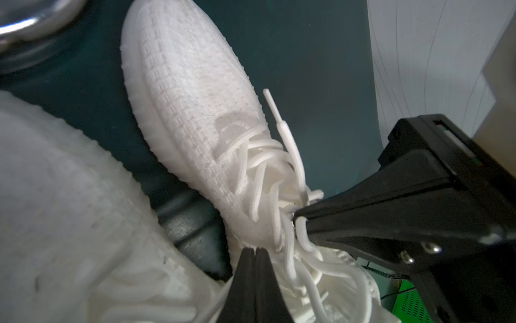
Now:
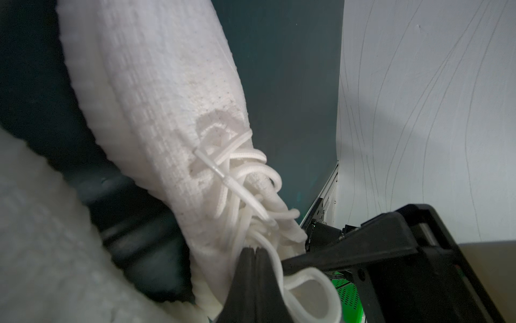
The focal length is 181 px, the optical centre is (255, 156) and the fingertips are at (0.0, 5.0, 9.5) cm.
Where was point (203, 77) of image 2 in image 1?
[219, 89]
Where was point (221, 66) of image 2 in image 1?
[233, 77]
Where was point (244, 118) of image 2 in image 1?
[259, 116]
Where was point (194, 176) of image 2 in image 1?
[218, 161]
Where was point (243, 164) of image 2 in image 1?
[261, 152]
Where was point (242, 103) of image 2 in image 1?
[256, 104]
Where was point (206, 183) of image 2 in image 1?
[227, 165]
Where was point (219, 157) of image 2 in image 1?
[234, 142]
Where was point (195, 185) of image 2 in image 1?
[219, 167]
